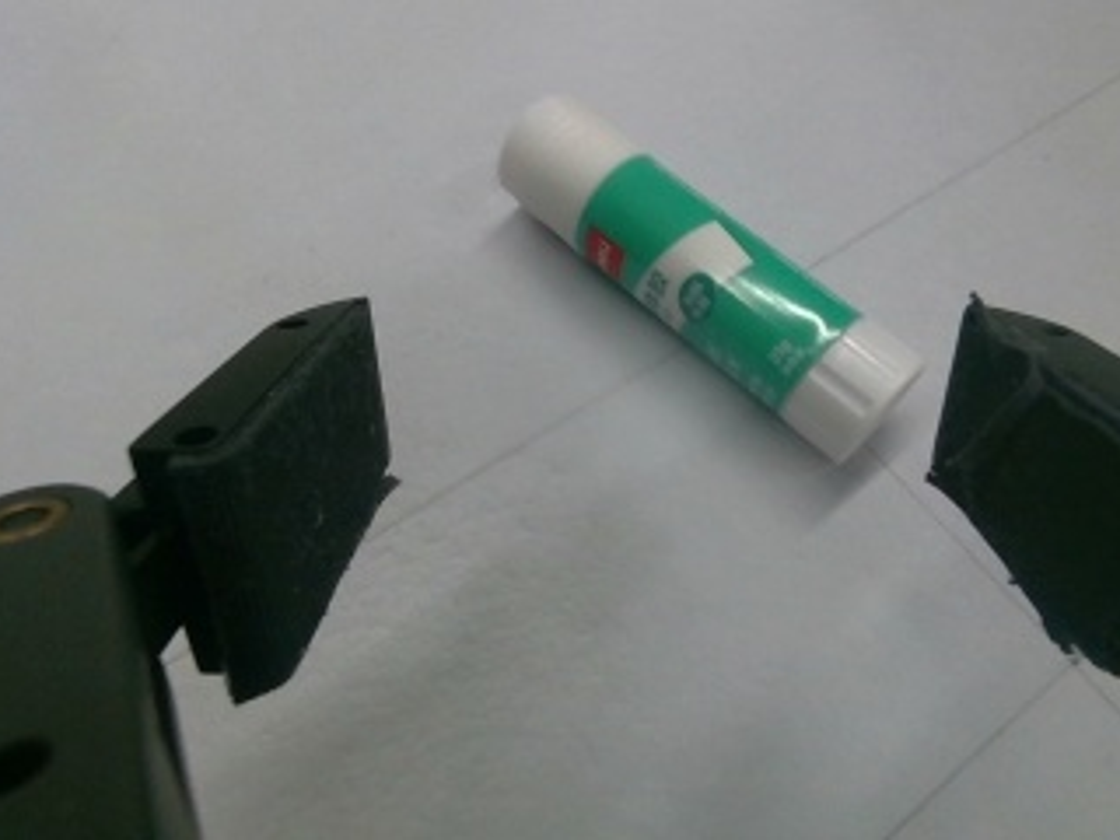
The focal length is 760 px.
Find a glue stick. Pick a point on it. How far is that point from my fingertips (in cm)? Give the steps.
Where the fingertips would meet: pixel (646, 387), depth ≈ 10.8 cm
Glue stick: pixel (817, 358), depth ≈ 13.6 cm
Ahead = object depth − fingertip depth = 13.6 − 10.8 = 2.8 cm
Right of the fingertips ≈ 3.2 cm
Down from the fingertips ≈ -0.6 cm
Straight-line distance = √(ahead² + right² + down²) = √(2.8² + 3.2² + (-0.6)²) = 4.3 cm
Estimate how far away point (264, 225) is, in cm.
17.6
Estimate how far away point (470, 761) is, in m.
0.126
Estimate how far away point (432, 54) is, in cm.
20.3
